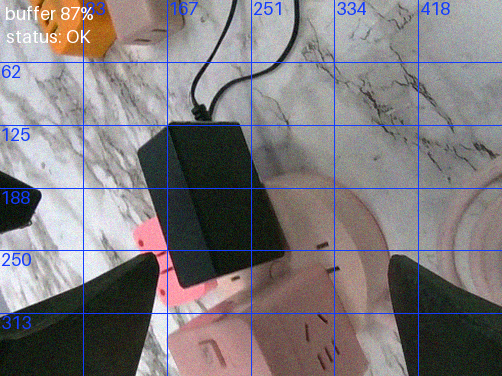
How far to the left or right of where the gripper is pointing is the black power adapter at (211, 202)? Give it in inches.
left 1.1 inches
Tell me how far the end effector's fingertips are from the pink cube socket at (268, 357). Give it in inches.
1.4 inches
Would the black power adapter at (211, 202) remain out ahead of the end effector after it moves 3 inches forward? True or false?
false
